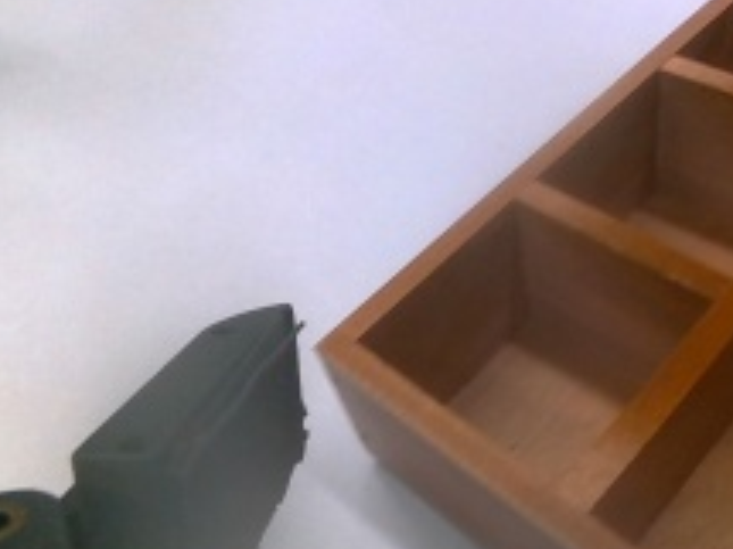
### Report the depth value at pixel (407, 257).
Looks like 245 mm.

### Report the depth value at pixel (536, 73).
Looks like 293 mm.

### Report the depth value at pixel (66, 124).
Looks like 352 mm.

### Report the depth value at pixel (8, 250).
Looks like 301 mm.

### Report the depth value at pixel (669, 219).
Looks like 221 mm.

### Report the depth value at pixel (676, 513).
Looks like 163 mm.

